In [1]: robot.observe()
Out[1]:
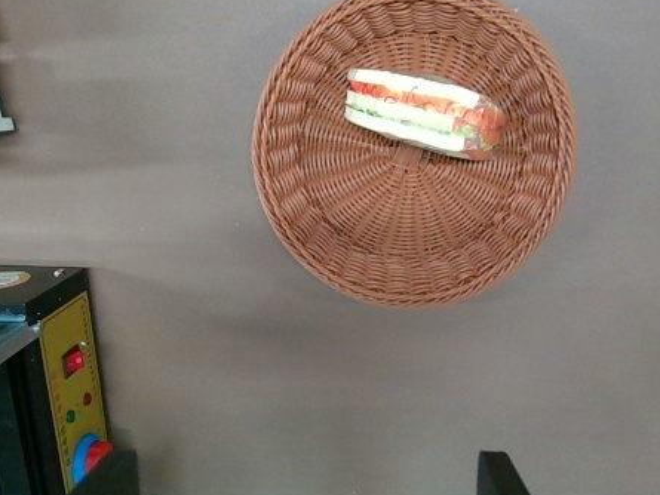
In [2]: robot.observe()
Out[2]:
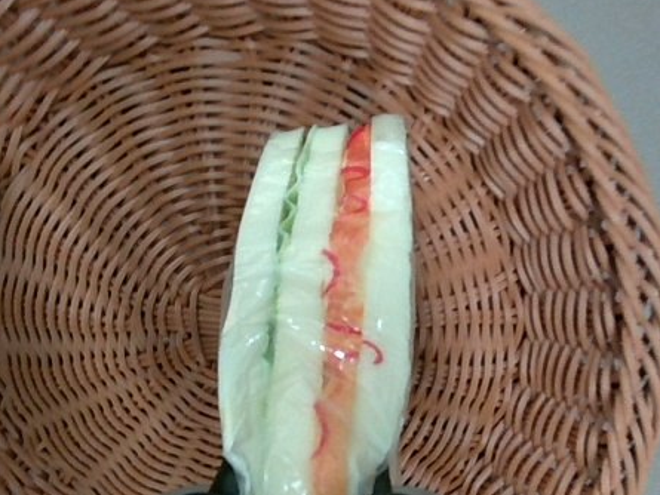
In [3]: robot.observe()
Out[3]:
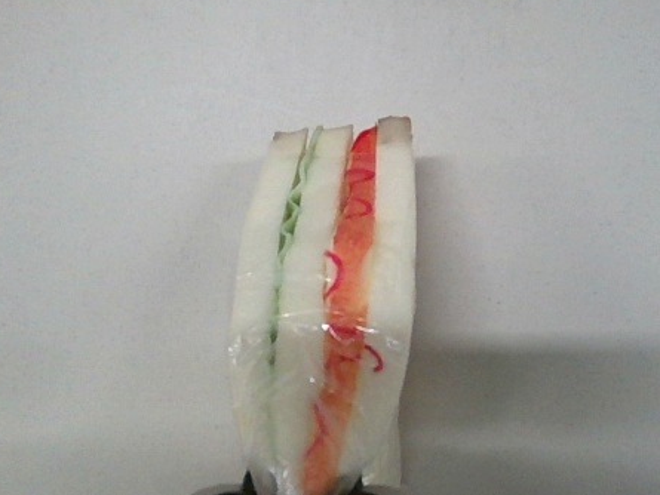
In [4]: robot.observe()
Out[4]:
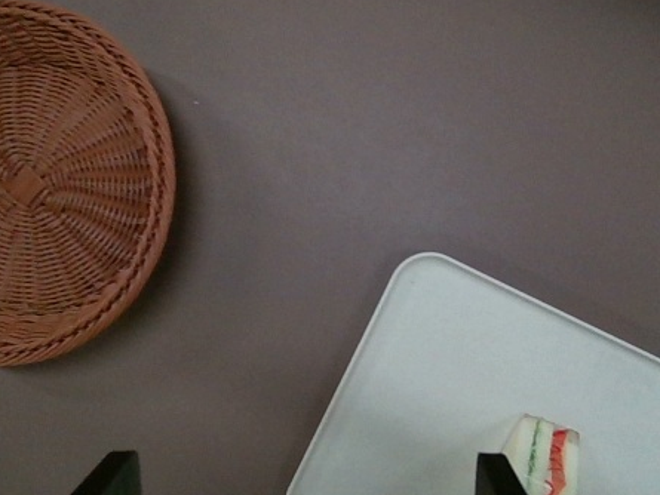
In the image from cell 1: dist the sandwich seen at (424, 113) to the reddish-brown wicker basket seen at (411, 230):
151 millimeters
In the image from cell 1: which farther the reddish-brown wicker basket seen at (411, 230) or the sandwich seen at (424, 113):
The reddish-brown wicker basket
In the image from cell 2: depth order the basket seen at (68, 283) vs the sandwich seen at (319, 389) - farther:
The basket
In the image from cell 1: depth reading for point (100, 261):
641 millimeters
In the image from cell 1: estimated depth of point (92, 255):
640 millimeters
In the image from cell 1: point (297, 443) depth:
677 millimeters
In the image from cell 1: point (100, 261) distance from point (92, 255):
10 millimeters
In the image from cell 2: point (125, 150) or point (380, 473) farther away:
Point (125, 150)
